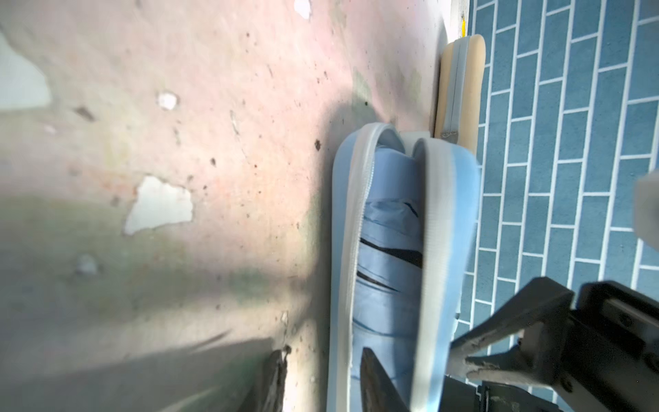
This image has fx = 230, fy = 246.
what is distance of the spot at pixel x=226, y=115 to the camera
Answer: 7.2 centimetres.
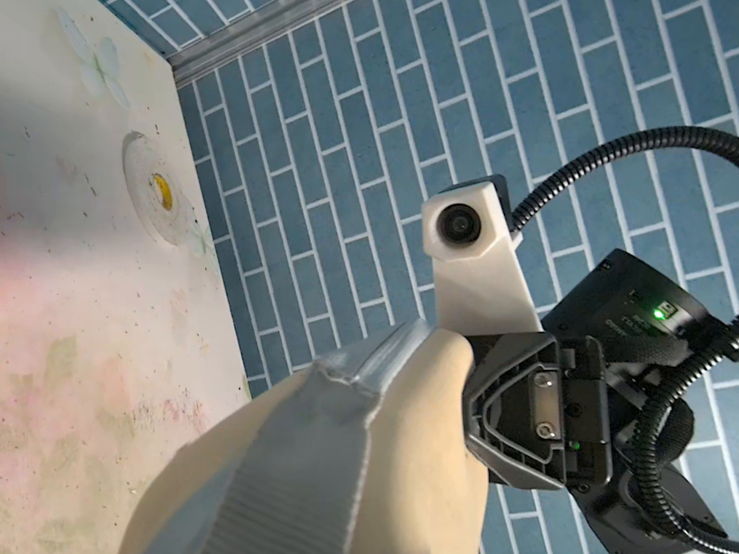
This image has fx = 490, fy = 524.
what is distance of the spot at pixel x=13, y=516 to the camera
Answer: 24.0 centimetres.
